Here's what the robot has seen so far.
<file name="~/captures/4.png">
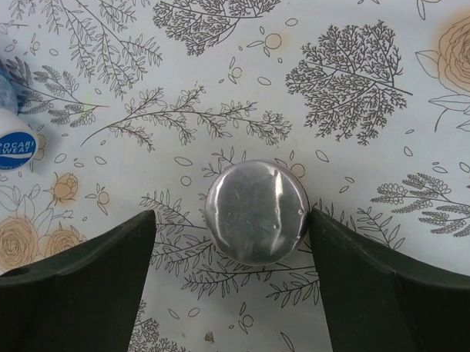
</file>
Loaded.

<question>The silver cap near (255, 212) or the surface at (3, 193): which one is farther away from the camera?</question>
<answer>surface at (3, 193)</answer>
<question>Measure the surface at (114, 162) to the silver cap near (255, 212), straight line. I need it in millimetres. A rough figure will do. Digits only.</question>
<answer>96</answer>
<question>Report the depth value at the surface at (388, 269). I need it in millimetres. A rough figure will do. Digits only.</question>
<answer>77</answer>
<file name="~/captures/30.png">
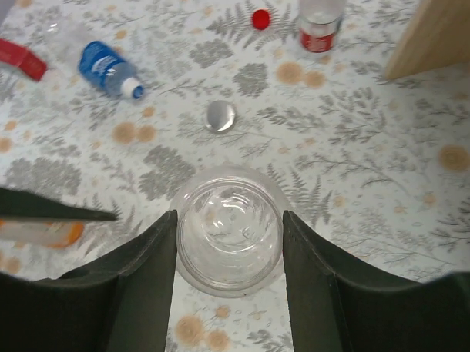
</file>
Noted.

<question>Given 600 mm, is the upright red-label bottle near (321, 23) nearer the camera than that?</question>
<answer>yes</answer>
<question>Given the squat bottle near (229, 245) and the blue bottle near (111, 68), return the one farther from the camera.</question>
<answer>blue bottle</answer>
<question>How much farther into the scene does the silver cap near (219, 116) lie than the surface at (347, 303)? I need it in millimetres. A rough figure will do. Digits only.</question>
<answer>412</answer>
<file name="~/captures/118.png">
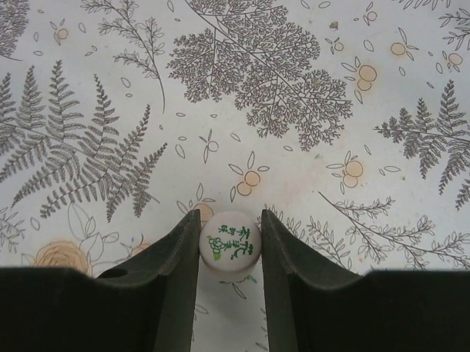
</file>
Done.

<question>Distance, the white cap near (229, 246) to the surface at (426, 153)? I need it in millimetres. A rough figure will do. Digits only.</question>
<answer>132</answer>
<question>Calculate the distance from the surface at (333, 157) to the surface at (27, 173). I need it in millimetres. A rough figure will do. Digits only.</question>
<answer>196</answer>
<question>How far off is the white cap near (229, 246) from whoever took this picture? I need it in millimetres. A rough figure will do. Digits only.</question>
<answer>132</answer>
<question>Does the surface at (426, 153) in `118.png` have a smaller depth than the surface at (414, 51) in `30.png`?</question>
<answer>yes</answer>
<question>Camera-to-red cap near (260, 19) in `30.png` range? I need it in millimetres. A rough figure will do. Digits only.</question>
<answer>498</answer>
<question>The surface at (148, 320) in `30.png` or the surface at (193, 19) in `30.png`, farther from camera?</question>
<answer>surface at (193, 19) in `30.png`</answer>
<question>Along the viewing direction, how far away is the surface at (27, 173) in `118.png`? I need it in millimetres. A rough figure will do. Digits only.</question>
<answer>197</answer>
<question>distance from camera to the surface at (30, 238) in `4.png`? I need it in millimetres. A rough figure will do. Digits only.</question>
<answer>196</answer>
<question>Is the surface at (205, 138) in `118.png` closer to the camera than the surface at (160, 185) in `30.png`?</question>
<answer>yes</answer>
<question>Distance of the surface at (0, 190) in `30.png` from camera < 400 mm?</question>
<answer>yes</answer>
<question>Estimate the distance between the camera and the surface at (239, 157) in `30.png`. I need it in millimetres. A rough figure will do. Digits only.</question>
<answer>461</answer>
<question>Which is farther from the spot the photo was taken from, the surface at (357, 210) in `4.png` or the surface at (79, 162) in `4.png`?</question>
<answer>surface at (79, 162) in `4.png`</answer>
